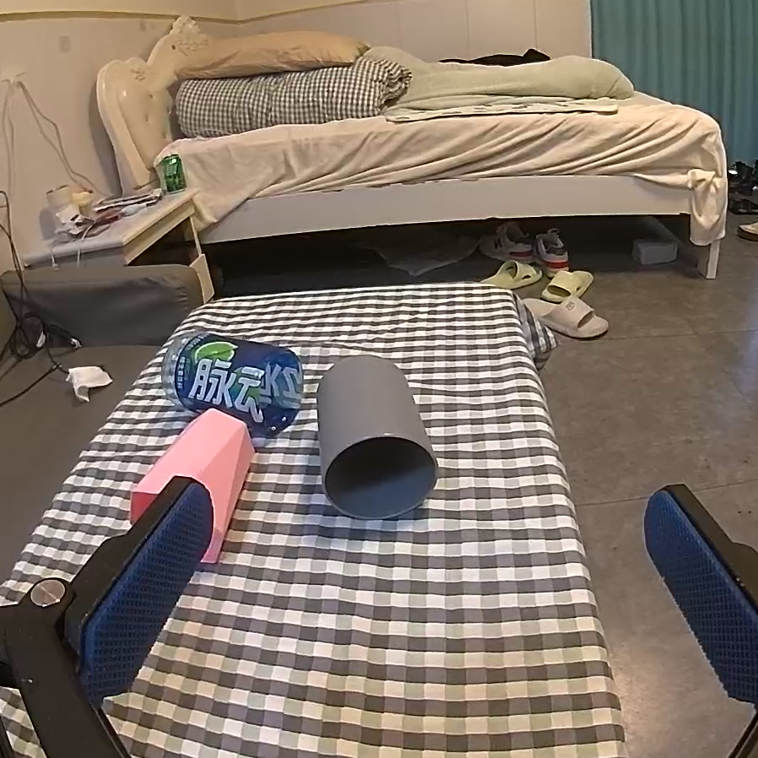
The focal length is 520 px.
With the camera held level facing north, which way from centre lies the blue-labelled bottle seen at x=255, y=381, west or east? West
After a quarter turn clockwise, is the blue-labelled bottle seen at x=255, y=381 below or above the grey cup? Above
